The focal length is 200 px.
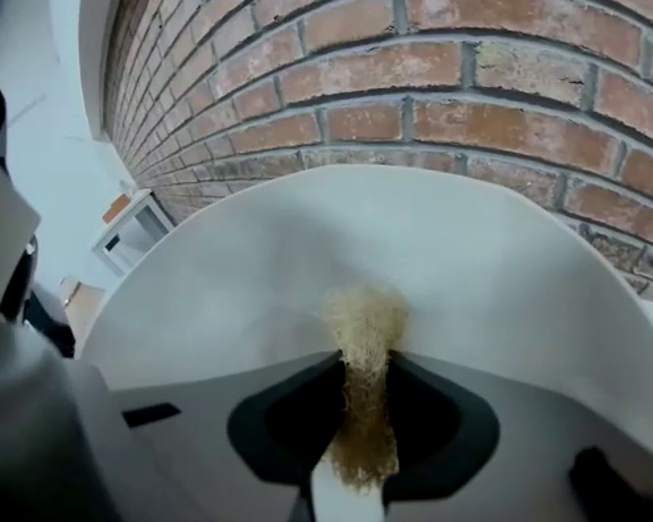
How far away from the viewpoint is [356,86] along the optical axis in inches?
7.34

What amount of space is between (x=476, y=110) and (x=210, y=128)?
0.52m

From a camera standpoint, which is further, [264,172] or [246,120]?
[264,172]

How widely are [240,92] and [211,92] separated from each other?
0.323 feet

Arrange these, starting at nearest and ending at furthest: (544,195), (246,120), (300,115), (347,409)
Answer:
(347,409)
(544,195)
(300,115)
(246,120)

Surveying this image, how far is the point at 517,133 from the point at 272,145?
366 mm

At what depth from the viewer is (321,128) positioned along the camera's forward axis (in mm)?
256

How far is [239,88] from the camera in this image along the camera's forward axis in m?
0.27

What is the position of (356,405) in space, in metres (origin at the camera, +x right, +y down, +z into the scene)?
(0.014, 0.079, 0.095)

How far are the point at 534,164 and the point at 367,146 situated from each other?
0.21 meters

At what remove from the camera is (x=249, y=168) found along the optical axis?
41.7 centimetres

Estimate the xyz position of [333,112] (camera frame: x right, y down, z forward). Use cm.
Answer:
(0.1, -19.7, 22.9)

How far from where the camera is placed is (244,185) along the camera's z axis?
1.575 ft

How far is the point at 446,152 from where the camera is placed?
0.19 meters

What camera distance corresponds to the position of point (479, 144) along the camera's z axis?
0.16 m

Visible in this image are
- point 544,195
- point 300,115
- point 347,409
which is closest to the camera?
point 347,409

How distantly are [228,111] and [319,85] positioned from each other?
22.4cm

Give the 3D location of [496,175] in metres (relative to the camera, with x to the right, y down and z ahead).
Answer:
(0.192, -0.100, 0.165)

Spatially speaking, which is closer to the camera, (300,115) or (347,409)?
(347,409)

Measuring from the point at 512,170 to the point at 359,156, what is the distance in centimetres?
19.9

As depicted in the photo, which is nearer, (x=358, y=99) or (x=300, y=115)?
(x=358, y=99)

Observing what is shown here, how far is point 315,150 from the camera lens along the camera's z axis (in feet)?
0.95

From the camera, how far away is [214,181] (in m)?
0.56
